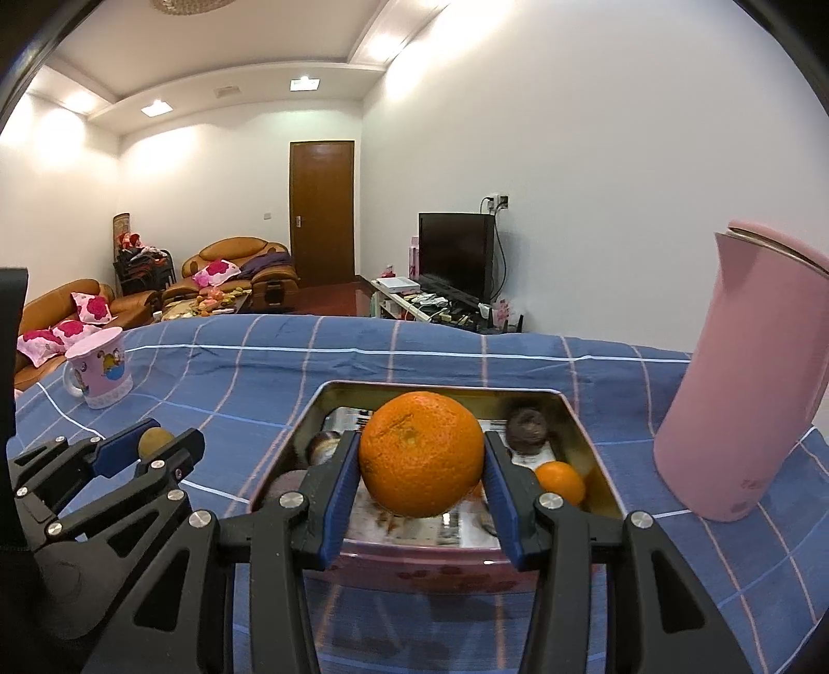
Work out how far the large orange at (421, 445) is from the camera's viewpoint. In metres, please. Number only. 0.098
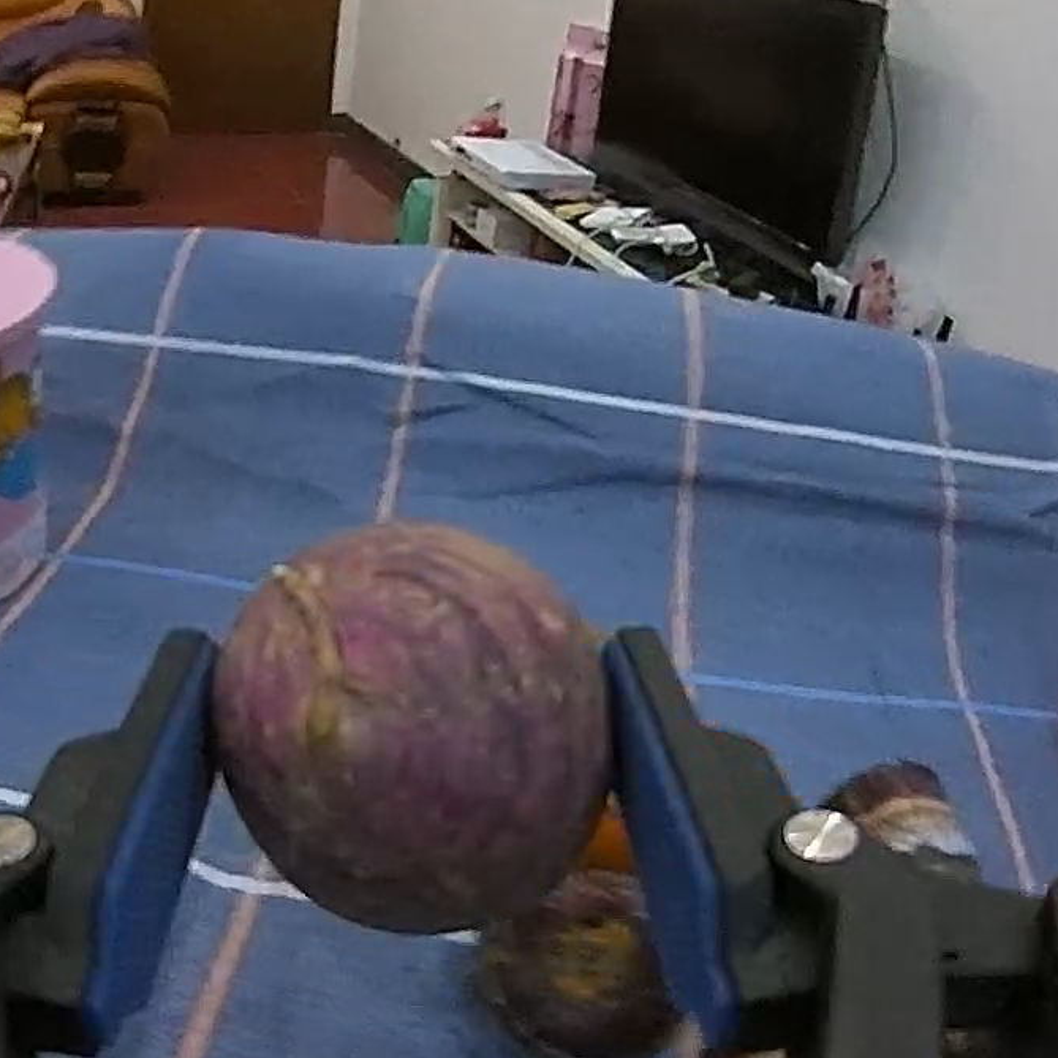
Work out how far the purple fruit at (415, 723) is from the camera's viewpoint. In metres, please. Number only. 0.090
